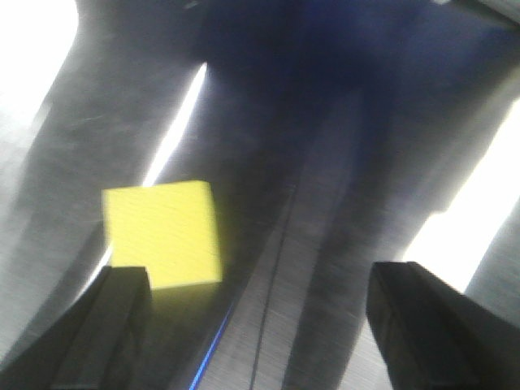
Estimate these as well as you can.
**Question:** How wide is the yellow foam block from the gripper's point of view?
1: 6.1 cm
2: 36.0 cm
3: 11.0 cm
4: 19.9 cm
**Answer:** 1

**Question:** In this picture, how far from the camera is the yellow foam block?
1: 13.6 cm
2: 7.9 cm
3: 23.7 cm
**Answer:** 3

